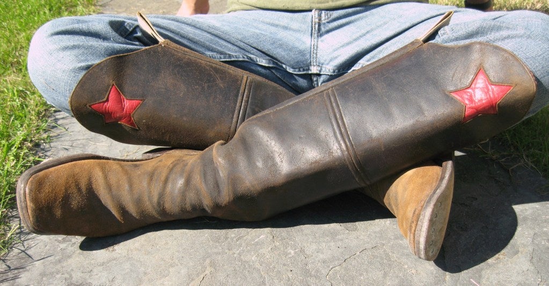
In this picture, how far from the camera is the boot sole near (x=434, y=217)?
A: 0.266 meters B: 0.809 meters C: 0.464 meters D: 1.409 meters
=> B
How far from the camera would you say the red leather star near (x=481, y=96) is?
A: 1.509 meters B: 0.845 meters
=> B
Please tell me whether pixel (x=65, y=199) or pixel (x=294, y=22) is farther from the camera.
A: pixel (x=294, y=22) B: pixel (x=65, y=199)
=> A
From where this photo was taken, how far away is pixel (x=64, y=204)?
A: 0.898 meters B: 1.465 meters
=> A
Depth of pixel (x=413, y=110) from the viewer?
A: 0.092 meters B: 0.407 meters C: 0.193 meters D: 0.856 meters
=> D
